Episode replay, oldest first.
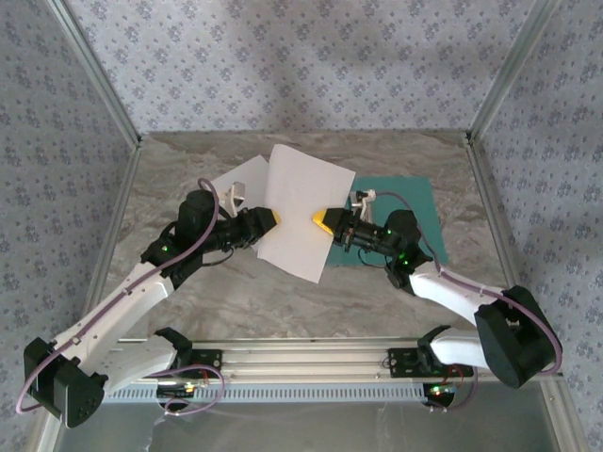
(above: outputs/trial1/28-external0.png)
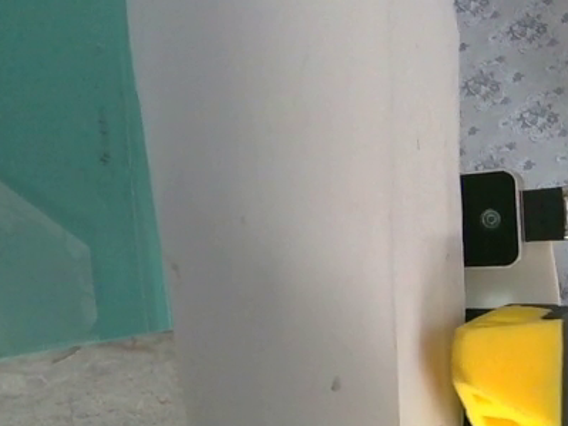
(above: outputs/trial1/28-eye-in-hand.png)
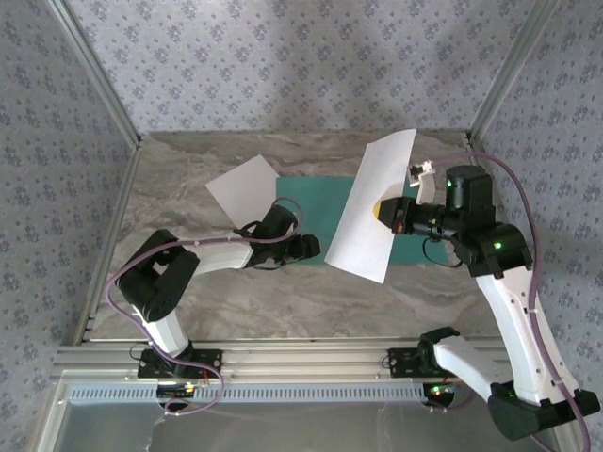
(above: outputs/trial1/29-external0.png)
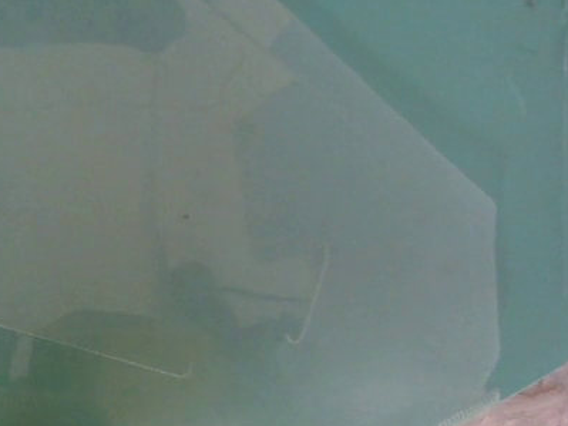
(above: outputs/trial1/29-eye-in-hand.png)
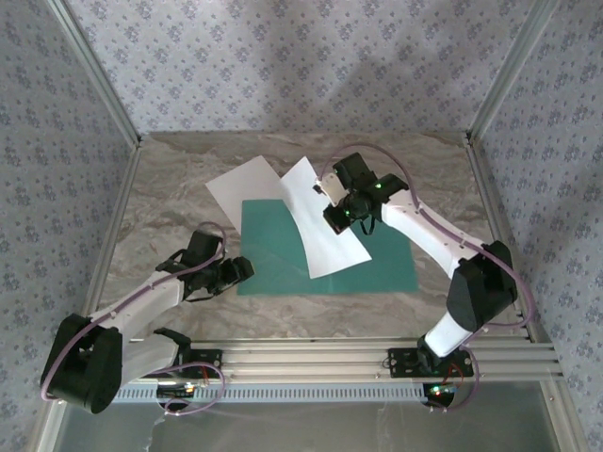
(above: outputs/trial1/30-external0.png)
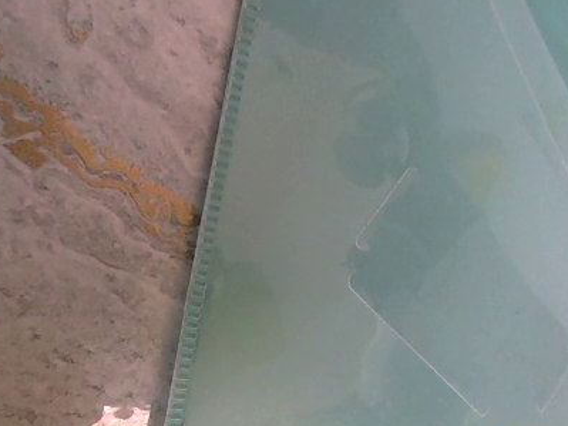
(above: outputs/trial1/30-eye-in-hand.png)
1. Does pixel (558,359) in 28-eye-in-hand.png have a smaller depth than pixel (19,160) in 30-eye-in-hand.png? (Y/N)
N
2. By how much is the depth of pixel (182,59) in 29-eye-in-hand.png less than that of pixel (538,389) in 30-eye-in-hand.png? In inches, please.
2.3 inches
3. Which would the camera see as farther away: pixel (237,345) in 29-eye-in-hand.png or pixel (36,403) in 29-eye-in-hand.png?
pixel (237,345) in 29-eye-in-hand.png
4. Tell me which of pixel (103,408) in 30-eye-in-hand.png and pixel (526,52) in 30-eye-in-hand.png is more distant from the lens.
pixel (526,52) in 30-eye-in-hand.png
